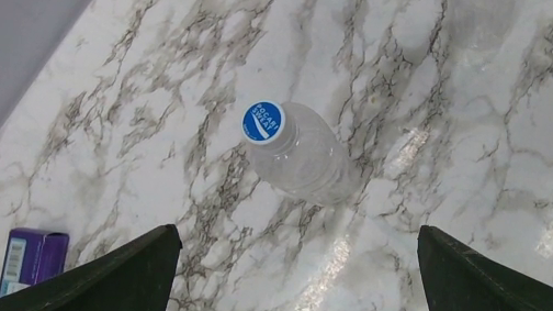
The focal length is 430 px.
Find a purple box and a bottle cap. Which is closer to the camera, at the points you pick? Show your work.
Purple box: pixel (34, 255), depth ≈ 47.3 cm
Bottle cap: pixel (263, 120), depth ≈ 25.8 cm
Depths: 25.8 < 47.3
Answer: bottle cap
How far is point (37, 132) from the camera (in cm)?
54.0
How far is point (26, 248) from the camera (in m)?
0.47
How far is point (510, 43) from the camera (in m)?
0.45
